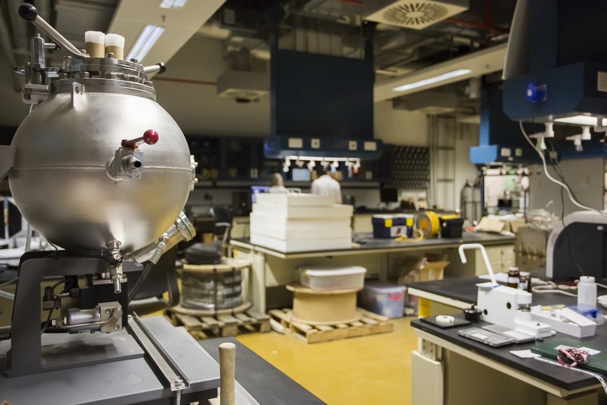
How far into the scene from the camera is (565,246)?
2.75 meters

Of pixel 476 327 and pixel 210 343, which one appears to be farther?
pixel 476 327

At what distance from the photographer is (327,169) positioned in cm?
858

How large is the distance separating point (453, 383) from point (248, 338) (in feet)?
8.05

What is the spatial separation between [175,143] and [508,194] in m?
10.1

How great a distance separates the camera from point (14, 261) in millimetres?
3475

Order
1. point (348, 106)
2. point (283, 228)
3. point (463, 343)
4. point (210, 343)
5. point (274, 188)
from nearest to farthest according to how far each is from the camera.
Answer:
point (210, 343), point (463, 343), point (283, 228), point (348, 106), point (274, 188)

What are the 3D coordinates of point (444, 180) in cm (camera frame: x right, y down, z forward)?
(334, -53, 1093)

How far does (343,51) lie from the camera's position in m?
5.62

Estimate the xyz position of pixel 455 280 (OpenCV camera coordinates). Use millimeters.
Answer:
(931, 478, 2816)

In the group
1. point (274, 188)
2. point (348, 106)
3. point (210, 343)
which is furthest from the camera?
point (274, 188)

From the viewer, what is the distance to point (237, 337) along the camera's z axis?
4070mm

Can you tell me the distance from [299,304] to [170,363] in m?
3.30

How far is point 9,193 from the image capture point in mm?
5735

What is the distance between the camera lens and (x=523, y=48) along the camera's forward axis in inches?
99.1

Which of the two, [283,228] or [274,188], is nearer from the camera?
[283,228]

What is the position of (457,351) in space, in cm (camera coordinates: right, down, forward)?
(59, 57, 178)

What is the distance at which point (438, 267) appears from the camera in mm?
5074

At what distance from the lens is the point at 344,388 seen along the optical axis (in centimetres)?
311

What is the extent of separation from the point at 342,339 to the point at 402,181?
22.2 feet

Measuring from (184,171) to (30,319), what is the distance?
1.41ft

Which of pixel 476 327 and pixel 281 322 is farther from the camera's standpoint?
pixel 281 322

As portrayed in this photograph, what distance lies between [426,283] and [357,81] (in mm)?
3033
